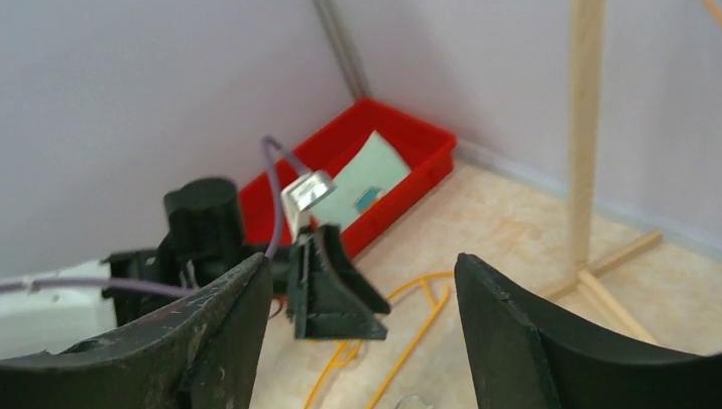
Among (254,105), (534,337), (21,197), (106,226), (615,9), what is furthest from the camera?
(254,105)

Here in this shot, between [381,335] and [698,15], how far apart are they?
0.460 meters

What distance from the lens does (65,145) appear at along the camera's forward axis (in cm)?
69.0

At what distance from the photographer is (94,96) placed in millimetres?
690

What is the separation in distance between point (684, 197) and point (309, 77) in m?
0.702

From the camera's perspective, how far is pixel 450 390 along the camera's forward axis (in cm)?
57.6

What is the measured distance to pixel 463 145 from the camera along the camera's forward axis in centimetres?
87.1

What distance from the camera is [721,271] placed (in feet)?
1.828

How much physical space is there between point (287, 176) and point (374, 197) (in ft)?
0.705

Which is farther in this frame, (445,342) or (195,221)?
(445,342)

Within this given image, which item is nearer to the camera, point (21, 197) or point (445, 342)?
point (445, 342)

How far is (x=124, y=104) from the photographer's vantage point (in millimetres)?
721

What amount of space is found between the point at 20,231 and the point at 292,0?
0.606m

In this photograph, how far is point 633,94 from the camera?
1.778ft

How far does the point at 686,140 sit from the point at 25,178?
93.2 cm

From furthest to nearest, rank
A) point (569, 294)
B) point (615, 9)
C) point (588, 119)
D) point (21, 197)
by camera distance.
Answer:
point (21, 197) > point (569, 294) > point (615, 9) > point (588, 119)

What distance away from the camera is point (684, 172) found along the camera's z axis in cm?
56.1

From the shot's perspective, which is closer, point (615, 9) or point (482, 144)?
point (615, 9)

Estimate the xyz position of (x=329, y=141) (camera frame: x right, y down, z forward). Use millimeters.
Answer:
(-69, -138, 969)

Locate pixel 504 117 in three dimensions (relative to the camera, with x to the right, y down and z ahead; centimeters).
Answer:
(25.0, -15.1, 74.6)

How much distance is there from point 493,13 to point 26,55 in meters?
0.662

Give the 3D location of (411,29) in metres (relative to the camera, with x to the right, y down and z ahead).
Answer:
(0.091, -0.310, 0.768)

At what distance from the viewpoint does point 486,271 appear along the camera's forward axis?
0.396 feet
